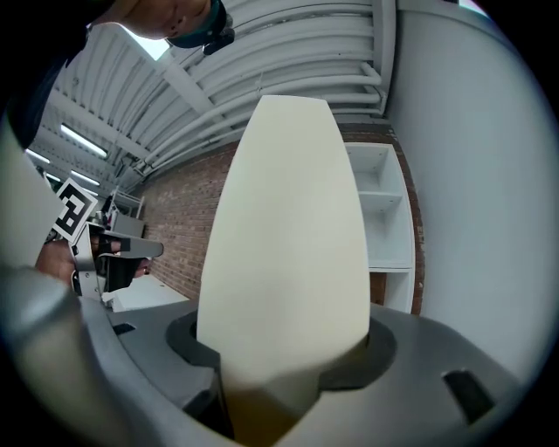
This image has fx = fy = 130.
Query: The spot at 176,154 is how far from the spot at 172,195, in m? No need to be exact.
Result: around 0.63m
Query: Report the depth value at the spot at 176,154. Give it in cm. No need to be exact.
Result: around 157cm
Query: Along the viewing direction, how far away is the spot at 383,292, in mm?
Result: around 605mm
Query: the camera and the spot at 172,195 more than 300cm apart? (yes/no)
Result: no
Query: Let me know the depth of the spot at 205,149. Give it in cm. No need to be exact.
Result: around 160cm
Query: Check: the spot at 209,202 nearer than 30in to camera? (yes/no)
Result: no
